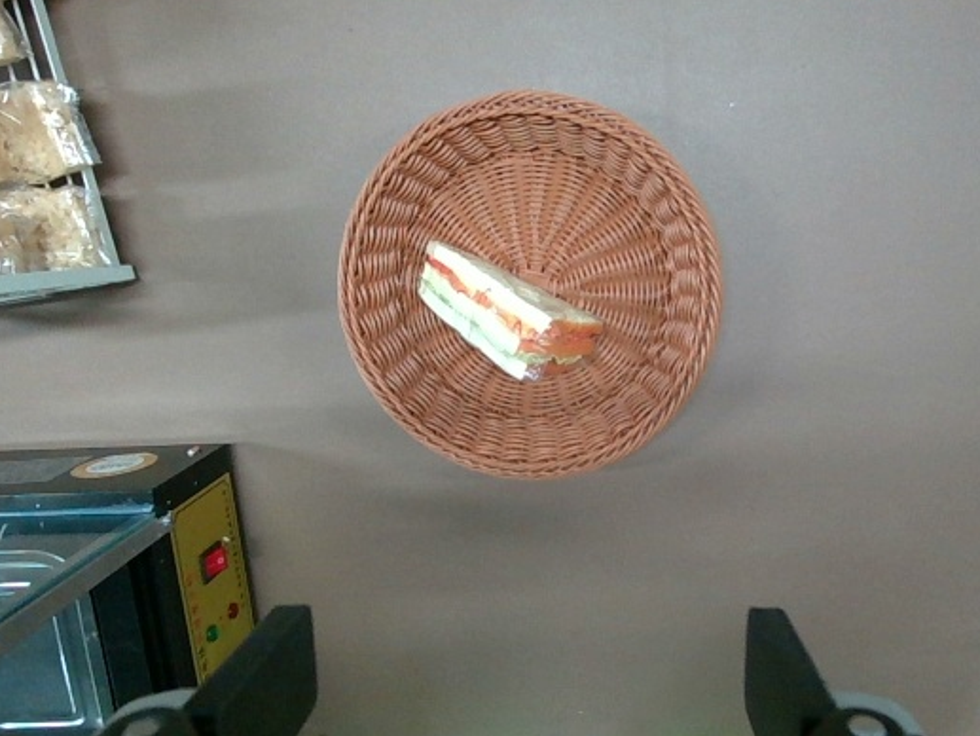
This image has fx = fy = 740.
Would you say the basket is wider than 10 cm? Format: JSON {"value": true}
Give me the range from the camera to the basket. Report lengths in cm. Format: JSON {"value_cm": 58.6}
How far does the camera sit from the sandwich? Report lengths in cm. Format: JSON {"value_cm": 51.2}
